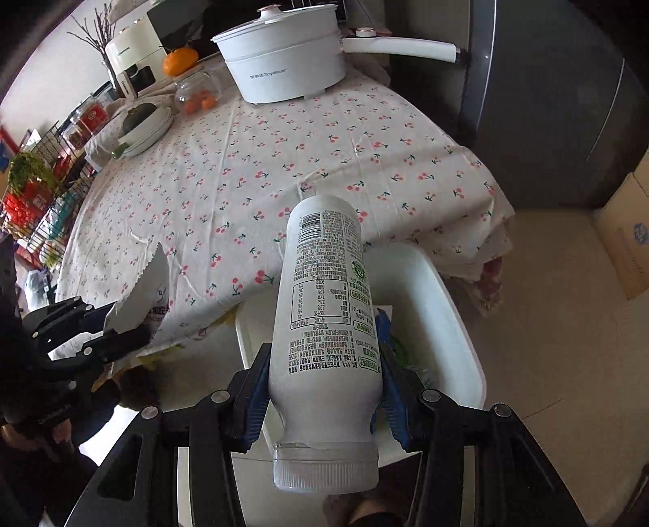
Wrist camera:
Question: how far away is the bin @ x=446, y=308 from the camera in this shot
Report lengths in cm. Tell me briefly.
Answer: Roughly 23.5 cm from the viewpoint.

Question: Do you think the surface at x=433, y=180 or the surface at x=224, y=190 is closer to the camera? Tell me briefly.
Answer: Looks like the surface at x=433, y=180.

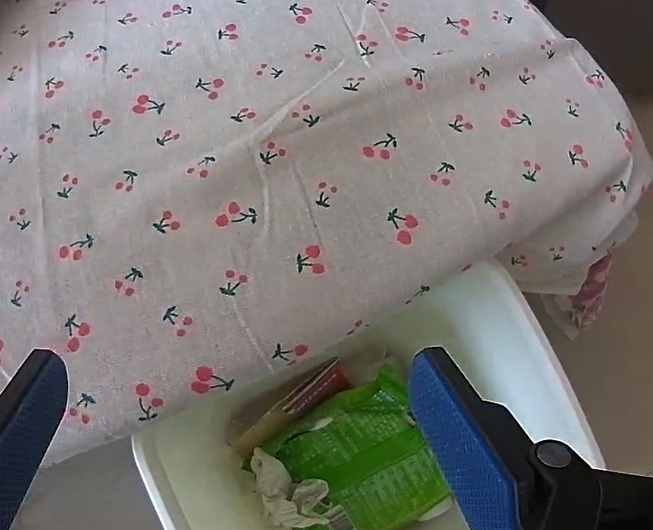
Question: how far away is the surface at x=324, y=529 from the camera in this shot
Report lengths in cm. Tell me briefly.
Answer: Roughly 41.7 cm from the viewpoint.

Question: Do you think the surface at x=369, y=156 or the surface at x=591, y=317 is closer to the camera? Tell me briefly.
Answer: Looks like the surface at x=369, y=156.

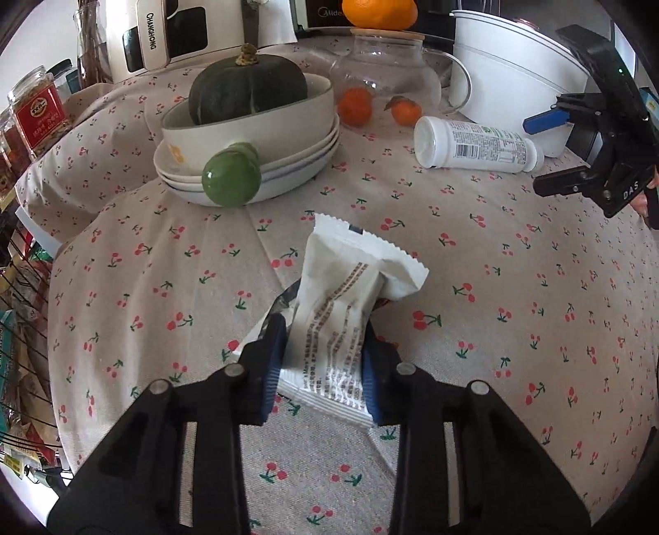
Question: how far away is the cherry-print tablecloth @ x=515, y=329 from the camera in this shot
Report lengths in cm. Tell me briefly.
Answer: Roughly 11.5 cm from the viewpoint.

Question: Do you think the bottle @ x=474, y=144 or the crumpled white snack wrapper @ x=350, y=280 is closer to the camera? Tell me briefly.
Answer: Looks like the crumpled white snack wrapper.

